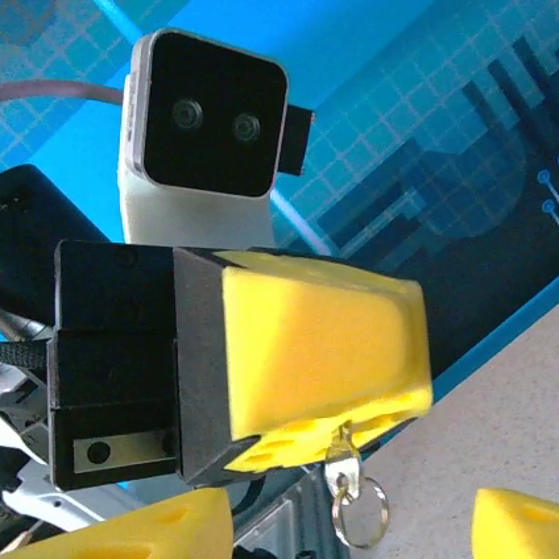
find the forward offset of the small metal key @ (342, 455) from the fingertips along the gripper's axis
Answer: ~2.0 centimetres
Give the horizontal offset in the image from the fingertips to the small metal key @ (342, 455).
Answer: left 0.2 centimetres
